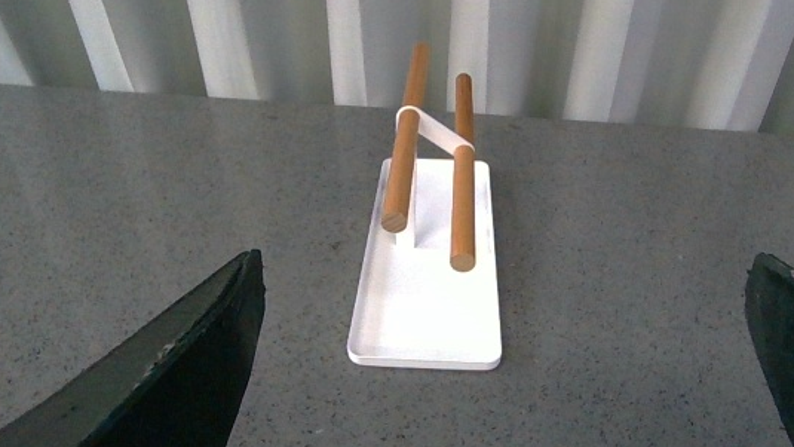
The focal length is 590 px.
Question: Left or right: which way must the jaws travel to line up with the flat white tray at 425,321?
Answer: left

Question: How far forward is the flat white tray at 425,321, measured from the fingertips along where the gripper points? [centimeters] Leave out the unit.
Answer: 23.8

